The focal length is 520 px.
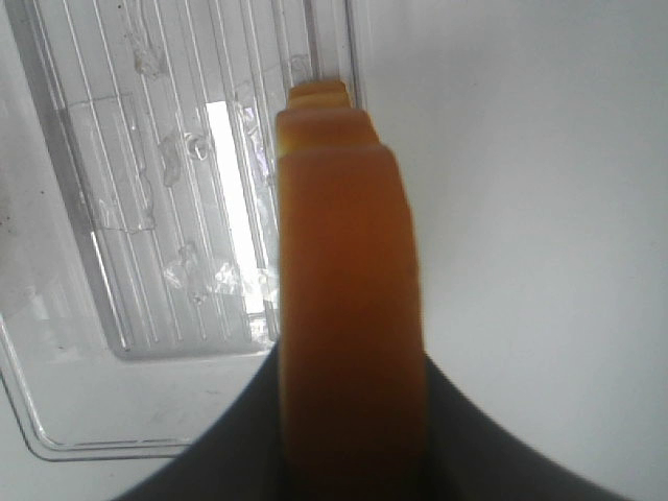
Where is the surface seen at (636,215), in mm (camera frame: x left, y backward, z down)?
(-108, -189, -6)

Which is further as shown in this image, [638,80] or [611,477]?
[611,477]

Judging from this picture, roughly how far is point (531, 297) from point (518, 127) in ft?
0.22

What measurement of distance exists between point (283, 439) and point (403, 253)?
0.03 meters

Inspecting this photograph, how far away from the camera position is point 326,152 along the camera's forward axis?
8.2cm

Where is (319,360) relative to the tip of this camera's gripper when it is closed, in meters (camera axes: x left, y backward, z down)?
(0.002, 0.050, -0.014)

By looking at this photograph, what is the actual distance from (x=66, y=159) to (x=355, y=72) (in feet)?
0.37

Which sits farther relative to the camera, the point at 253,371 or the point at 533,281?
the point at 253,371

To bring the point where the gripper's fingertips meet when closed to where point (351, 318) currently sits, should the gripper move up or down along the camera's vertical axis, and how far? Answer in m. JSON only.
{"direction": "up", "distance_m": 0.019}

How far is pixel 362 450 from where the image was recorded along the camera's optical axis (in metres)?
0.07

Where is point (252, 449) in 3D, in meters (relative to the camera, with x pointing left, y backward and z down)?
(0.011, -0.073, 0.030)

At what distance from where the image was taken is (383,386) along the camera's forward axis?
72 millimetres

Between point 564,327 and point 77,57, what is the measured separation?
207 millimetres

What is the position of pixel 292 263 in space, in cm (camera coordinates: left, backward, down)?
(0.6, -7.3, 0.4)

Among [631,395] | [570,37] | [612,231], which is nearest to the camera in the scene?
[570,37]

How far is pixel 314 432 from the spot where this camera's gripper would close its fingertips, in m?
0.05

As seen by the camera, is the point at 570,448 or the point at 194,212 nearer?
the point at 194,212

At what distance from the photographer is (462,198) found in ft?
0.63

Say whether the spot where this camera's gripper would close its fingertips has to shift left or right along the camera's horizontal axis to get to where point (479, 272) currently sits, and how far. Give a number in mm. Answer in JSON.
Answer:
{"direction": "right", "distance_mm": 56}

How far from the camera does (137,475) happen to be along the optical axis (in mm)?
251

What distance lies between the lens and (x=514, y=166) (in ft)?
0.61

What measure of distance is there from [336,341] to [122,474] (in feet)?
0.75

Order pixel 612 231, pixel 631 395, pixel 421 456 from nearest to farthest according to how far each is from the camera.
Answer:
pixel 421 456 < pixel 612 231 < pixel 631 395

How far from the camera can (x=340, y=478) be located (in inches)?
2.81

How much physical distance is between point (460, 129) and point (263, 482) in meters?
0.14

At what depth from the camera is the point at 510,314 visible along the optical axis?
206 mm

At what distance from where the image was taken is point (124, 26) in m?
0.18
